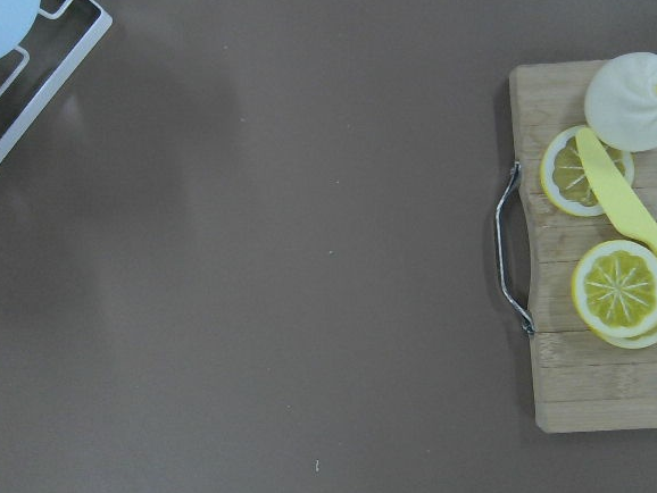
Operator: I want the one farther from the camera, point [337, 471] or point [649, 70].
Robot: Point [337, 471]
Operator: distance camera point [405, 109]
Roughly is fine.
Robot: 36 cm
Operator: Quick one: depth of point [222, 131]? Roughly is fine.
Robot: 37 cm
